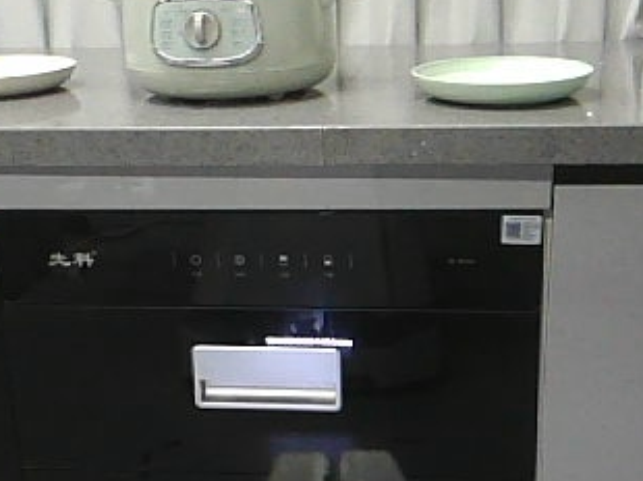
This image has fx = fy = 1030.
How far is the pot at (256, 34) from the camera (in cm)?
114.7
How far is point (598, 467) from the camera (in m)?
1.118
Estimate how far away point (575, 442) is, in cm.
111.0
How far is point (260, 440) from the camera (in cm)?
115.4
